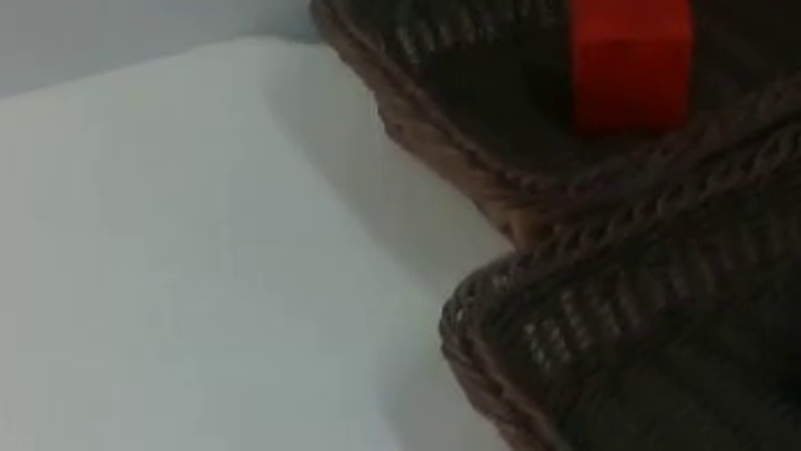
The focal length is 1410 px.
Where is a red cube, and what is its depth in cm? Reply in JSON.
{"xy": [629, 14], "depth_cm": 60.6}
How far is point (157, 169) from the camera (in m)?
0.665
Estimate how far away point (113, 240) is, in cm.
63.5
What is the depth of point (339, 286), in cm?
61.0
